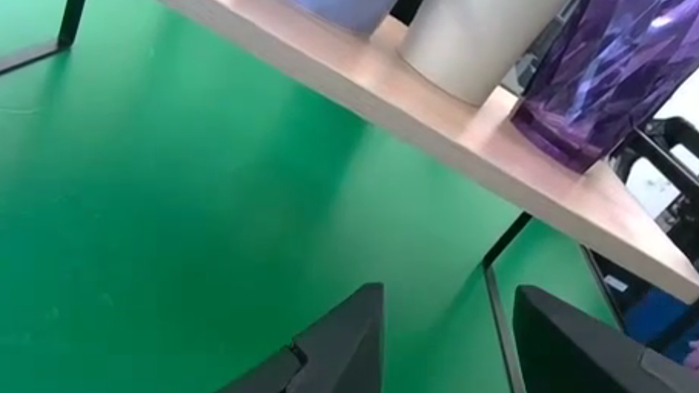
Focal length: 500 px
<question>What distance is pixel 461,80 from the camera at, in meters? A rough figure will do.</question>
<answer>Looking through the camera, pixel 461,80 is about 0.30 meters away.</answer>
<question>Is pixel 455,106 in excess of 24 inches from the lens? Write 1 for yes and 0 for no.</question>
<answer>0</answer>
